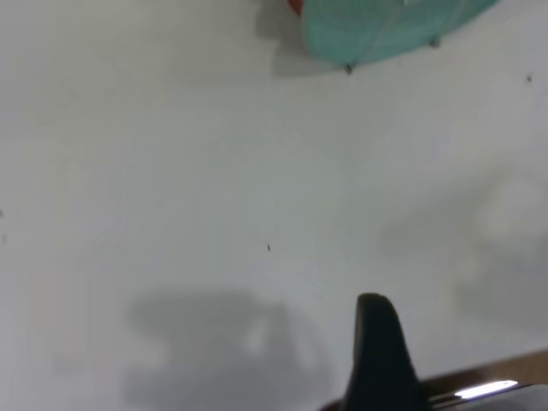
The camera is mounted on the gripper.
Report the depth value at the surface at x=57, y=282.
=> about 41.5 cm
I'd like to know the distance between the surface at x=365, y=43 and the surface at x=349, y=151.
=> about 9.1 cm
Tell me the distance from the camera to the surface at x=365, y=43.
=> about 43.6 cm
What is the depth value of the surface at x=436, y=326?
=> about 44.1 cm
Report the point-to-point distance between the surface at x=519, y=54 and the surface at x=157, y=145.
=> about 34.3 cm
